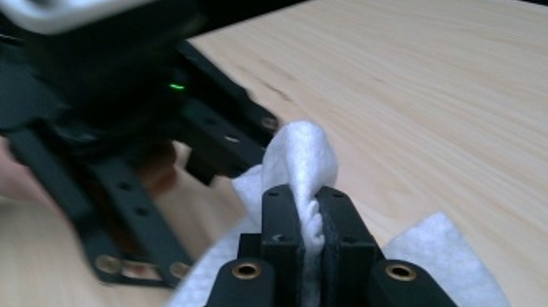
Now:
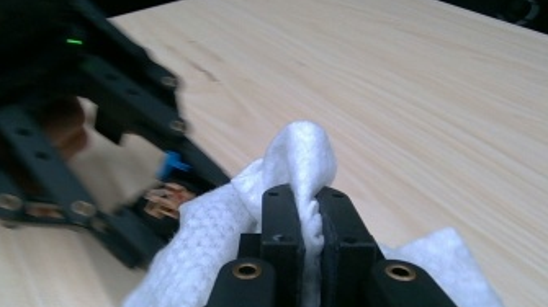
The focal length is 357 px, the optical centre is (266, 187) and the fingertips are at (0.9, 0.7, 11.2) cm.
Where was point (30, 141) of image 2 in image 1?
[130, 196]
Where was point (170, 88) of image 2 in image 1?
[270, 131]
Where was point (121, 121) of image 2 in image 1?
[216, 165]
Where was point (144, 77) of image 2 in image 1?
[243, 119]
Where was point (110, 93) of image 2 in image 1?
[209, 139]
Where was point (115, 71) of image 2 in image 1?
[214, 114]
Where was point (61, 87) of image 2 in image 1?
[160, 133]
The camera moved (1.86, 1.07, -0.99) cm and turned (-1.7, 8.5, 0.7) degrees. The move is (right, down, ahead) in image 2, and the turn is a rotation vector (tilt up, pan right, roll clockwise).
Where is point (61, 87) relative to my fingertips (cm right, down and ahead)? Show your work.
In image 1: (160, 133)
Lens distortion: small
Without the rotation = (160, 133) rotated by (1.7, -8.5, -0.7) degrees = (98, 120)
Shift in x = 98 - 61 = 37 px
Pixels from centre = 98 - 266 = -168 px
Depth = (focal length * move right - pixels from centre * move ahead) / shift = (357 * 1.86 - (-168) * (-0.99)) / 37 = (664.02 - 166.32) / 37 = 497.7 / 37 = 13.5 cm
Right of the camera = (x - centre x) * depth / focal length = (61 - 266) * 13.5 / 357 = -7.8 cm
Down from the camera = (y - centre y) * depth / focal length = (87 - 187) * 13.5 / 357 = -3.8 cm
From the fingertips = (right, down, depth) - fingertips = (-7.8, -3.8, 13.5) - (0.9, 0.7, 11.2) = (-8.7, -4.5, 2.3) cm
Is that point where the fingertips would close? no
